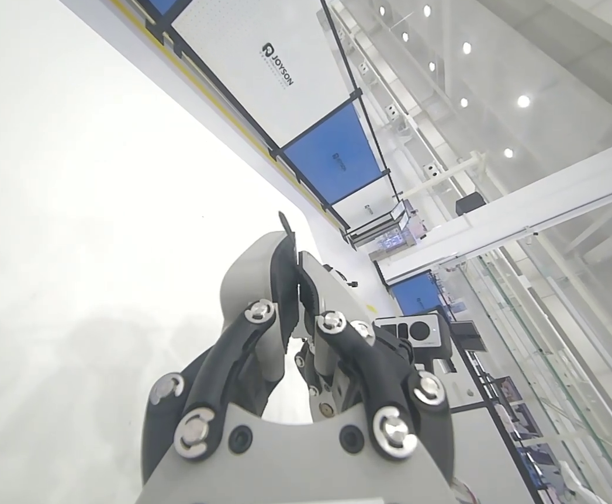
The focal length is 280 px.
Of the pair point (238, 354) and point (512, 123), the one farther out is point (512, 123).
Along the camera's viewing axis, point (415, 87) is 178 inches out.
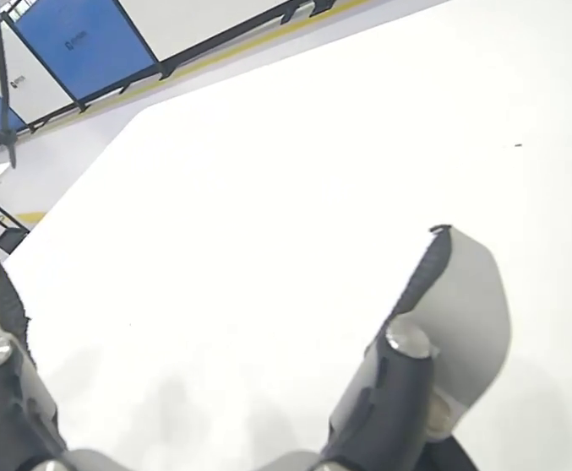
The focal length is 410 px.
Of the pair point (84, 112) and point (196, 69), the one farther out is point (84, 112).
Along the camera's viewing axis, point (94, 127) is 112 inches out.
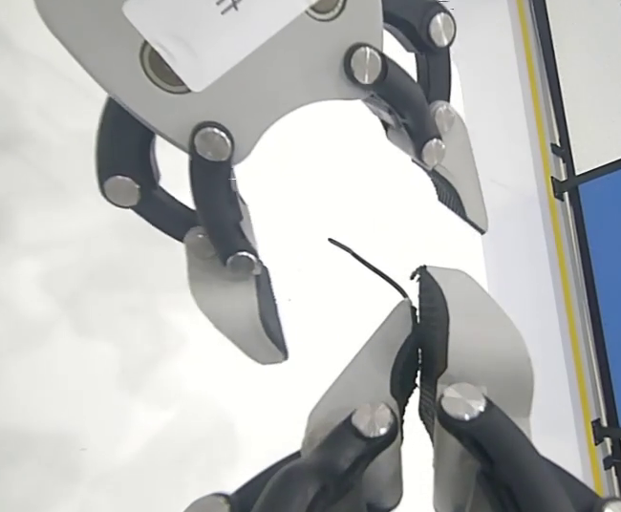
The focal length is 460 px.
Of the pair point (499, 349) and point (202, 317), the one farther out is point (202, 317).
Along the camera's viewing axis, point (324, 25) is 5 inches out.
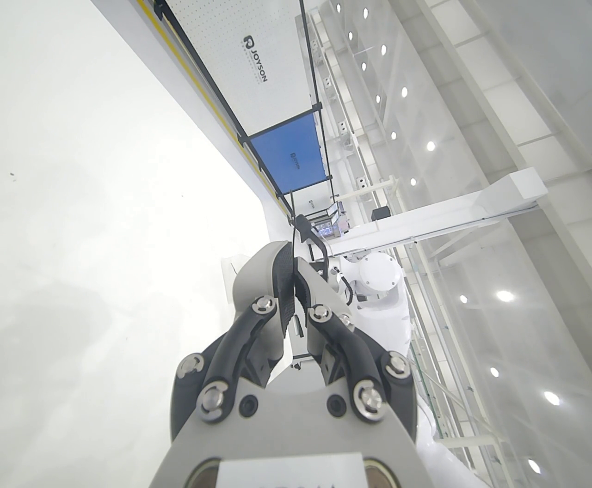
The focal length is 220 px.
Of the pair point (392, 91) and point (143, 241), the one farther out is point (392, 91).
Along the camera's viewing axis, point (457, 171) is 117 inches out.
